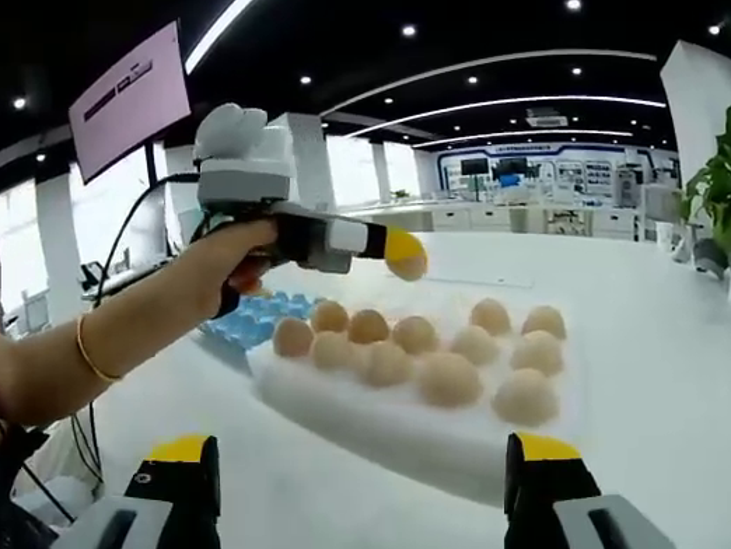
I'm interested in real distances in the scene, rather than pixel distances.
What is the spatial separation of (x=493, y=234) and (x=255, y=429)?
3.300 ft

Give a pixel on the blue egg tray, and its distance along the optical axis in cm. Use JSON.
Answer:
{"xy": [242, 321], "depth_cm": 37.5}

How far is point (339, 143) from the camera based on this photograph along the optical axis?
5591 mm

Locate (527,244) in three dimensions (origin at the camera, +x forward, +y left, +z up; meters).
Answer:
(0.788, -0.481, 0.098)

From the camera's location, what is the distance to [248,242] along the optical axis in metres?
0.194

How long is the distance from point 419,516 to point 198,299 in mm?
196

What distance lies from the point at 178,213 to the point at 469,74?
4.872 metres

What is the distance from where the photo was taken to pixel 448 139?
6136mm

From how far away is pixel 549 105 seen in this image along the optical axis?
14.490ft

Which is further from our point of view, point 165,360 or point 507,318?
point 165,360

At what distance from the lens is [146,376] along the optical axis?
0.312 meters

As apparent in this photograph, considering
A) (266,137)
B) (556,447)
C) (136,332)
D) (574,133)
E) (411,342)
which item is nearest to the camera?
(556,447)

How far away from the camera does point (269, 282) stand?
73.9 cm

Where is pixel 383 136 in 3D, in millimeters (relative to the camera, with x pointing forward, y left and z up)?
(5995, -386, 3037)

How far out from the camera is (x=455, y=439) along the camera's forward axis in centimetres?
14.6

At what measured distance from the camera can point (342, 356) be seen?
0.768ft

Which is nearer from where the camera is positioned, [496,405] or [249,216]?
[496,405]

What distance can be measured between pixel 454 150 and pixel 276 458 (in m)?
7.016

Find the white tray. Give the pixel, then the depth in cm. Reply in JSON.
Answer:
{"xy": [371, 437], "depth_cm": 18.2}
